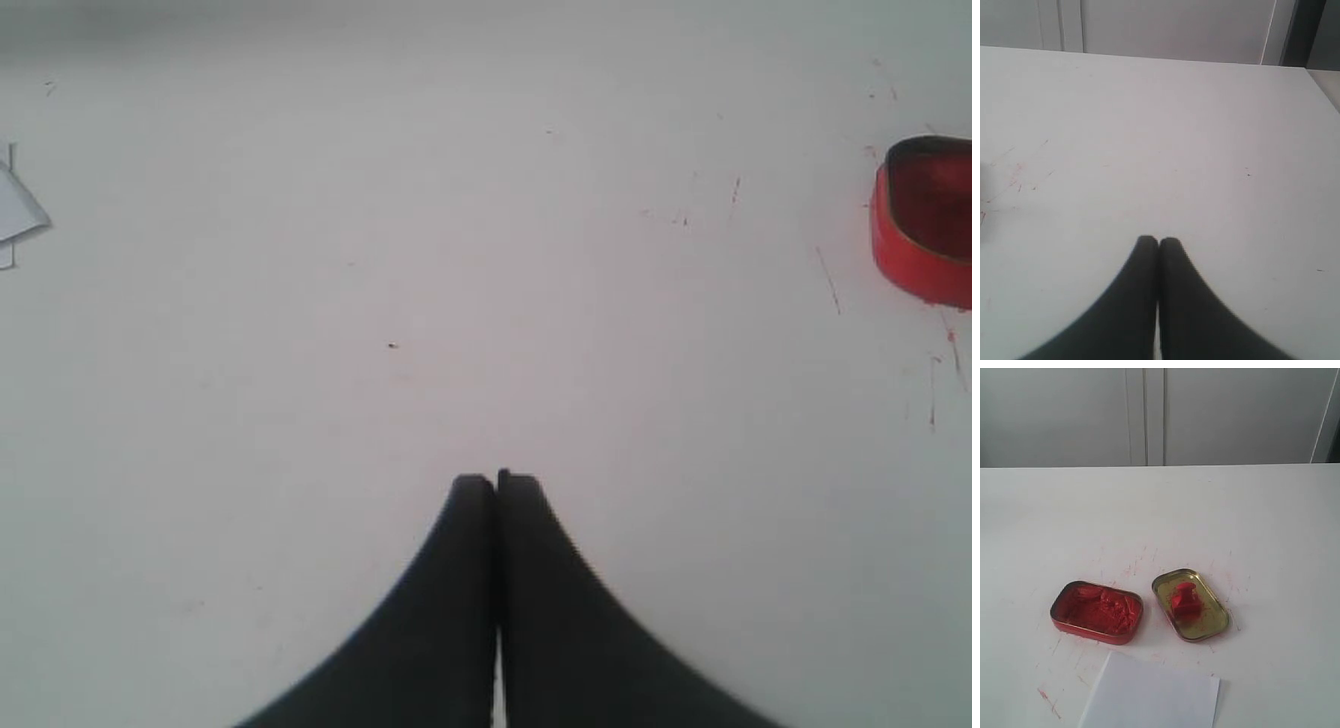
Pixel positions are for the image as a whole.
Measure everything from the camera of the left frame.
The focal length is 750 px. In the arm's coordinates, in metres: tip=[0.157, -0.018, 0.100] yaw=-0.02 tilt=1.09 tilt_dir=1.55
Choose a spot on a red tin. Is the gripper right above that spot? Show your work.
Red tin: at (927, 220)
Spot straight below the gripper: (484, 716)
Error right in the image: about 0.187 m
Error up in the image: about 0.192 m
Image right, in the arm's axes = (cos(yaw), sin(yaw)) = (cos(-0.02), sin(-0.02)) = (1.000, -0.020)
Image up, in the arm's axes = (-sin(yaw), cos(yaw)) = (0.020, 1.000)
Move = error right * image right + error up * image up = 0.187 * (1.000, -0.020) + 0.192 * (0.020, 1.000) = (0.191, 0.188) m
Goal = tip + move = (0.157, -0.018) + (0.191, 0.188) = (0.348, 0.170) m
Length of the move = sqrt(0.191^2 + 0.188^2) = 0.268 m
Lined up (within 0.02 m)? 0.268 >= 0.02, so no
